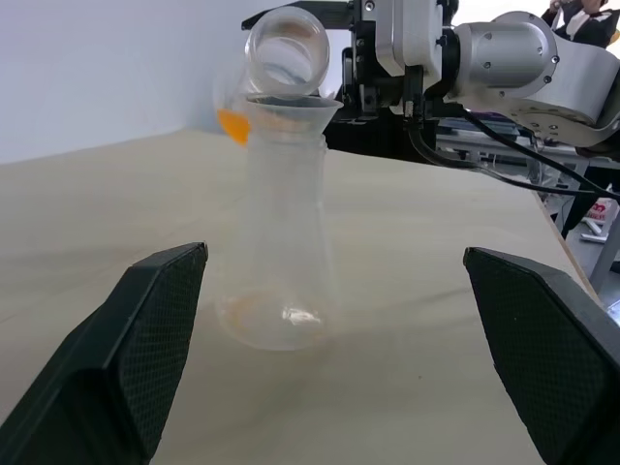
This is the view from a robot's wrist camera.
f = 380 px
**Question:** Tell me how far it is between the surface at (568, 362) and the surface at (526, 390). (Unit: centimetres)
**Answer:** My estimate is 1.4 cm.

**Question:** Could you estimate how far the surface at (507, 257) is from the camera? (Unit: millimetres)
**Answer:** It's roughly 88 mm from the lens.

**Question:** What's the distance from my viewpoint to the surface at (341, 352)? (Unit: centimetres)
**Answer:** Maybe 24.9 cm.

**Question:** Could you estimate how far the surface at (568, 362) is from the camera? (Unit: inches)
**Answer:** 2.5 in, roughly.

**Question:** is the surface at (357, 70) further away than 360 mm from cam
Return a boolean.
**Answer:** False

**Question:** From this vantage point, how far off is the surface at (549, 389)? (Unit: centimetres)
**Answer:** 6.8 cm.

